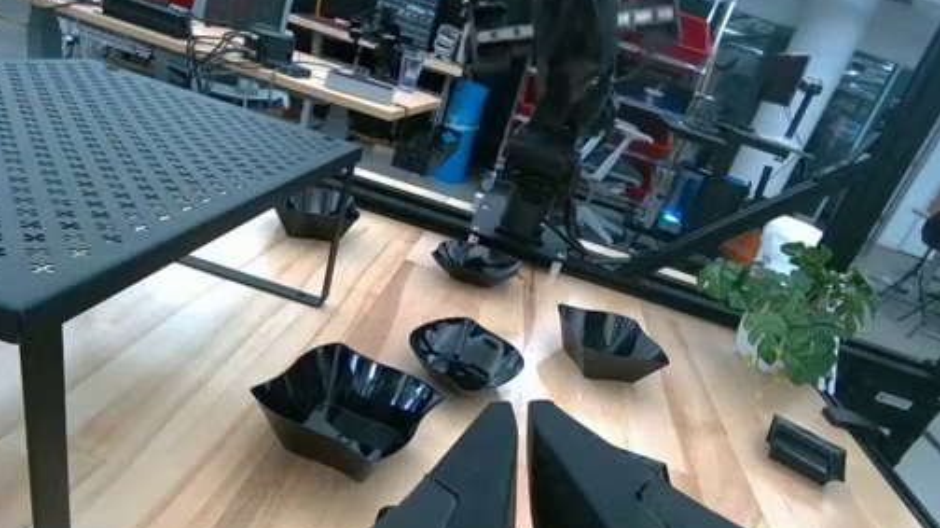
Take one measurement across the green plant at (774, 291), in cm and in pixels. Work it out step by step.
Actual span ≈ 12.7 cm
Edge pixels: (736, 264), (841, 339)
Span in the image = √((841 − 736)² + (339 − 264)²) = 129 px
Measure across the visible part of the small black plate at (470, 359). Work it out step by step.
Actual span ≈ 7.8 cm
Edge pixels: (420, 326), (505, 381)
Span in the image = √((505 − 420)² + (381 − 326)²) = 101 px
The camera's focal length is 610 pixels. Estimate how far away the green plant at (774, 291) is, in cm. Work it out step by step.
Depth = focal length × actual span ÷ span in the image = 610 × 12.7 ÷ 129 = 60.1 cm
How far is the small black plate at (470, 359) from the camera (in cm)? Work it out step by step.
Depth = focal length × actual span ÷ span in the image = 610 × 7.8 ÷ 101 = 47.1 cm
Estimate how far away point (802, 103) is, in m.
3.757
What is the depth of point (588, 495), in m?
0.070
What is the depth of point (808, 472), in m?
0.482
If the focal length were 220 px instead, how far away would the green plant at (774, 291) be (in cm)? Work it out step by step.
Depth = focal length × actual span ÷ span in the image = 220 × 12.7 ÷ 129 = 21.7 cm
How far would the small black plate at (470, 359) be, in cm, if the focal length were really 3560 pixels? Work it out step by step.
Depth = focal length × actual span ÷ span in the image = 3560 × 7.8 ÷ 101 = 274.9 cm
